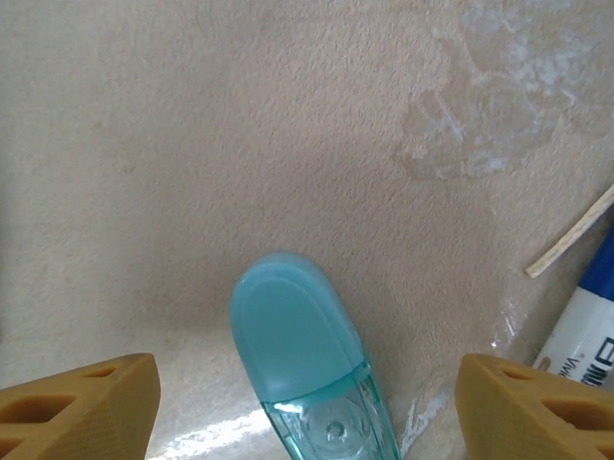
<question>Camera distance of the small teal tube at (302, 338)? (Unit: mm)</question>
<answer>Looks like 91mm.</answer>
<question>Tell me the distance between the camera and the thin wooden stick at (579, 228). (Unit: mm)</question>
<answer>Approximately 98mm.</answer>
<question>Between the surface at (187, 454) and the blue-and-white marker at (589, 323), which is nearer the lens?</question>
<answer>The blue-and-white marker at (589, 323) is closer to the camera.</answer>
